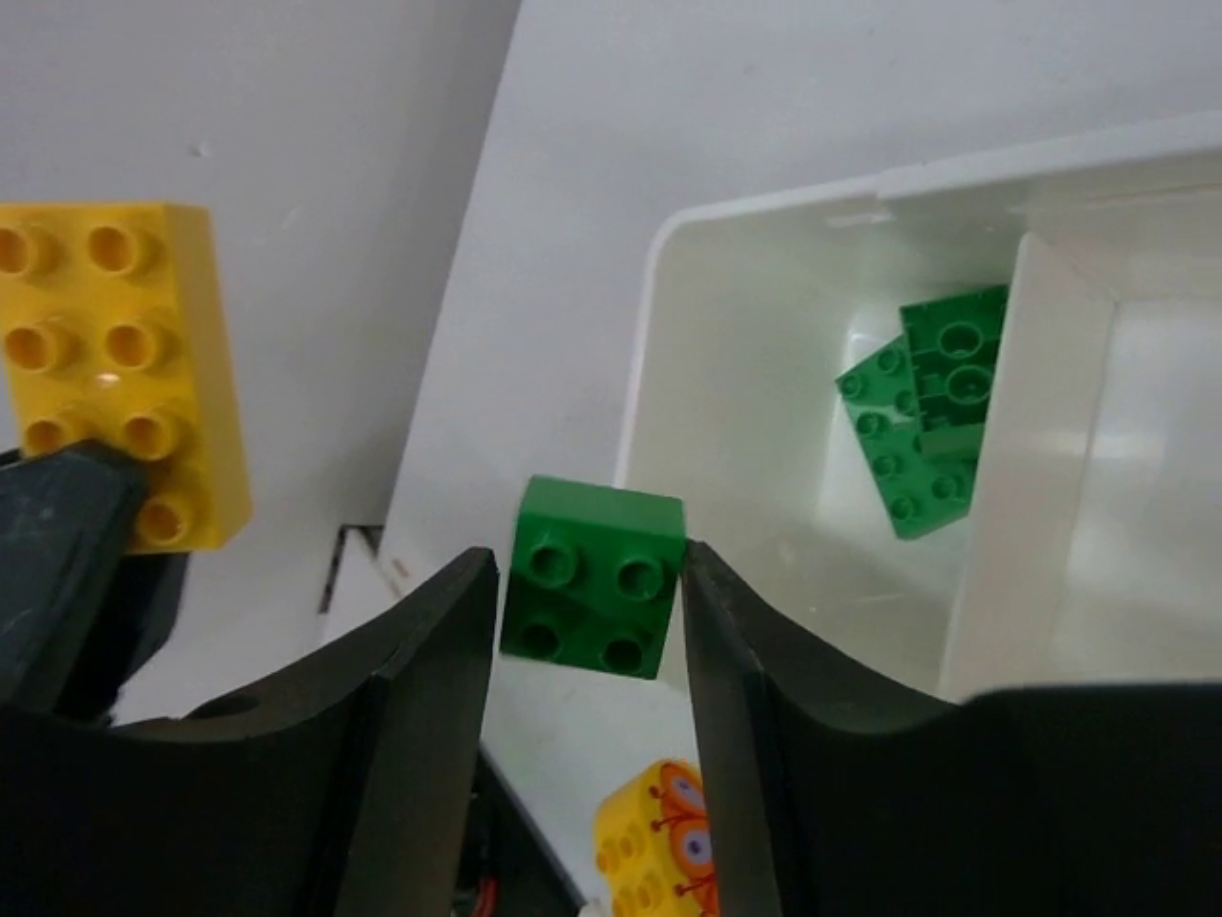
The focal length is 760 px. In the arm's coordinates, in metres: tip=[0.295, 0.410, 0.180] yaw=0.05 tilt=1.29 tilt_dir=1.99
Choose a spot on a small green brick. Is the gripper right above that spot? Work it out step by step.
Small green brick: at (594, 574)
Spot straight below the gripper: (588, 561)
Offset right in the image ~ 0.007 m
Offset up in the image ~ -0.002 m
Image right, in the arm's axes = (cos(yaw), sin(yaw)) = (cos(0.05), sin(0.05)) = (0.999, 0.050)
Image up, in the arm's axes = (-sin(yaw), cos(yaw)) = (-0.050, 0.999)
Move = offset right * image right + offset up * image up = 0.007 * (0.999, 0.050) + (-0.002) * (-0.050, 0.999) = (0.007, -0.002) m
Goal = tip + move = (0.295, 0.410) + (0.007, -0.002) = (0.302, 0.408) m
Length of the move = sqrt(0.007**2 + (-0.002)**2) = 0.007 m
Lined up (within 0.02 m)? 0.007 < 0.02, so yes
